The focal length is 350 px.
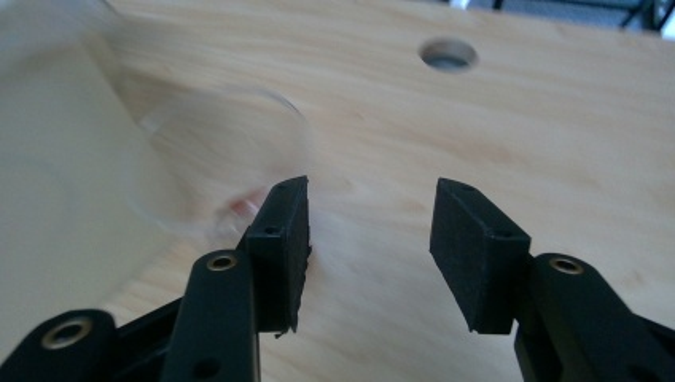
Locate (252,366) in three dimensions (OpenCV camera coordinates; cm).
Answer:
(-1.2, 2.5, 4.8)

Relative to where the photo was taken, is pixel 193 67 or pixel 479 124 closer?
pixel 479 124

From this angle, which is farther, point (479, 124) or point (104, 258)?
point (479, 124)

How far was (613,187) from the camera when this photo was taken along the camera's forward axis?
0.216 metres

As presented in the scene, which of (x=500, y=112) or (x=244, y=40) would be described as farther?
(x=244, y=40)

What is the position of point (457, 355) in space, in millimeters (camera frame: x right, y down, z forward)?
(59, 81, 168)

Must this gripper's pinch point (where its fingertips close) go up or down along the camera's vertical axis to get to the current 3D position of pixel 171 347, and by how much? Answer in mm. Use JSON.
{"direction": "down", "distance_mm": 17}

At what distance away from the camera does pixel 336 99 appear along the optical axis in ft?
0.924

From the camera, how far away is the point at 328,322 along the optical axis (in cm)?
18.2

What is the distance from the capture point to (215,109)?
0.286m

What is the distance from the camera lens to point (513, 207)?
8.36 inches

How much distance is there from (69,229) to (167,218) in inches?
2.16

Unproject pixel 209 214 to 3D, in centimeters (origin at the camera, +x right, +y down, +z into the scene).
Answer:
(-8.3, 1.5, 22.6)

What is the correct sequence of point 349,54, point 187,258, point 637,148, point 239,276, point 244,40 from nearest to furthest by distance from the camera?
point 239,276
point 187,258
point 637,148
point 349,54
point 244,40

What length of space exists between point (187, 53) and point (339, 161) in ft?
0.688

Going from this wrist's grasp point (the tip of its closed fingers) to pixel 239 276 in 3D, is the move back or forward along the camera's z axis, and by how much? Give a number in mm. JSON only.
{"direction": "back", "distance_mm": 45}

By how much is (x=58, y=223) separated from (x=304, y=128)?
0.163 metres

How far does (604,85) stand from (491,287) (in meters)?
0.280

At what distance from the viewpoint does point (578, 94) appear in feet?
0.868

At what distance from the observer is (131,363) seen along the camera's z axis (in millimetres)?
61

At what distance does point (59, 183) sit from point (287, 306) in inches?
5.04

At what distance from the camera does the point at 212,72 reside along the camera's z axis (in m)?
0.316

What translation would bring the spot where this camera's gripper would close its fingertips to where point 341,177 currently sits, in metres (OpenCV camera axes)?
(-0.006, -0.016, 0.123)

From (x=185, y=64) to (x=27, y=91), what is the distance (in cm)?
22.3

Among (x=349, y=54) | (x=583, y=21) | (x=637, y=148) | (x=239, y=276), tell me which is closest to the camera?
(x=239, y=276)

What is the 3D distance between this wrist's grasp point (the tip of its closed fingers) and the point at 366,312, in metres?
0.092

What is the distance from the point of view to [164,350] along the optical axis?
64mm
